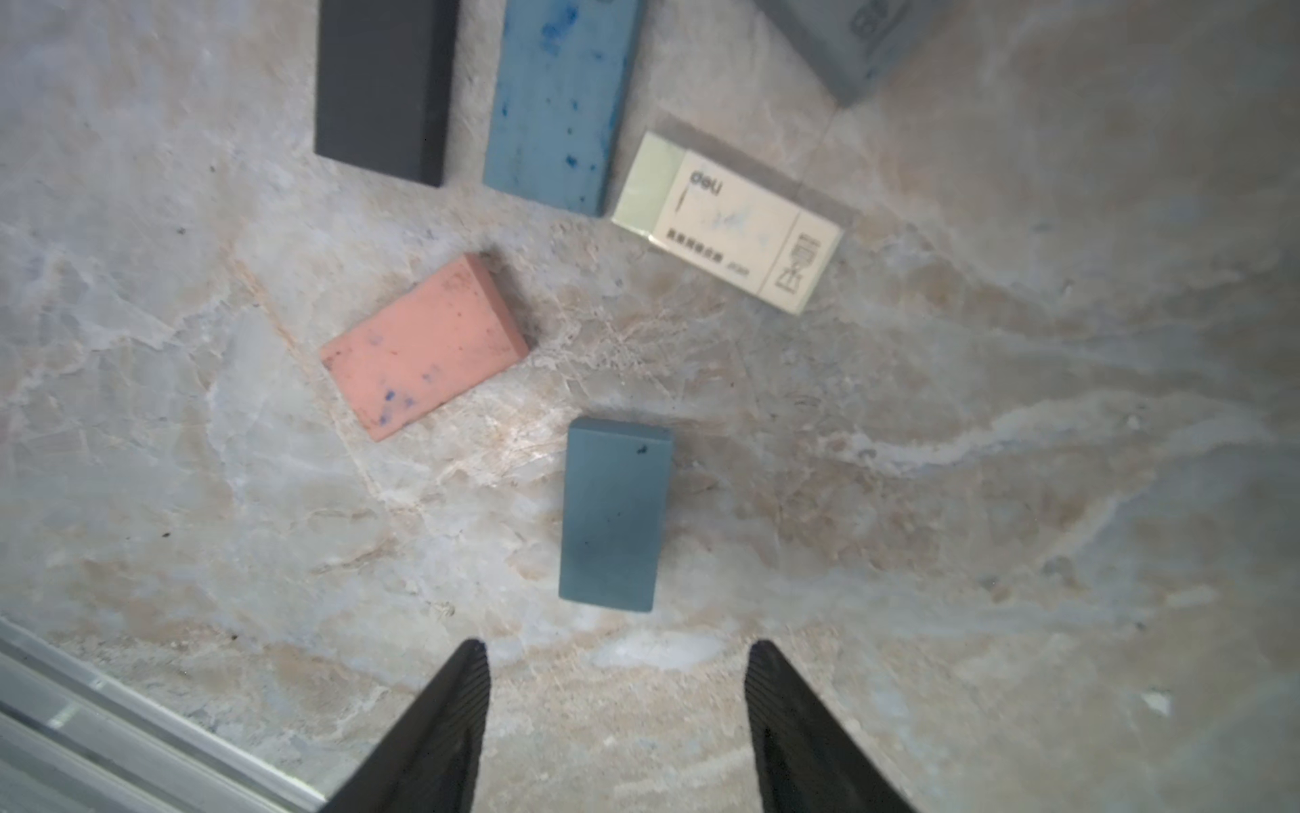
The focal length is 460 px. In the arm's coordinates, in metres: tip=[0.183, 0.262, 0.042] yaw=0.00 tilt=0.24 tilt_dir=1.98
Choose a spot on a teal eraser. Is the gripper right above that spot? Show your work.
Teal eraser: pixel (611, 513)
Where the gripper would land: (631, 598)
Error right in the picture ~ -0.005 m
Error up in the picture ~ 0.021 m
Picture right, in the arm's axes = (cos(yaw), sin(yaw)) = (cos(0.00), sin(0.00)) = (1.000, 0.000)
Picture up, in the arm's axes = (-sin(yaw), cos(yaw)) = (0.000, 1.000)
Move = error right * picture right + error up * picture up = -0.005 * (1.000, 0.000) + 0.021 * (0.000, 1.000) = (-0.005, 0.021) m
New position = tip + move = (0.183, 0.262) + (-0.005, 0.021) = (0.178, 0.283) m
Length of the move = sqrt((-0.005)**2 + 0.021**2) = 0.022 m
Lined up (within 0.02 m)? 0.022 >= 0.02, so no
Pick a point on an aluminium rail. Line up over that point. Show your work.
Aluminium rail: pixel (105, 710)
Where the gripper would land: (631, 598)
Error right in the picture ~ -0.191 m
Error up in the picture ~ -0.070 m
Picture right, in the arm's axes = (cos(yaw), sin(yaw)) = (cos(0.00), sin(0.00)) = (1.000, 0.000)
Picture up, in the arm's axes = (-sin(yaw), cos(yaw)) = (0.000, 1.000)
Move = error right * picture right + error up * picture up = -0.191 * (1.000, 0.000) + (-0.070) * (0.000, 1.000) = (-0.191, -0.070) m
New position = tip + move = (0.183, 0.262) + (-0.191, -0.070) = (-0.008, 0.192) m
Length of the move = sqrt((-0.191)**2 + (-0.070)**2) = 0.203 m
Lined up to begin with (within 0.02 m)? 0.203 >= 0.02, so no
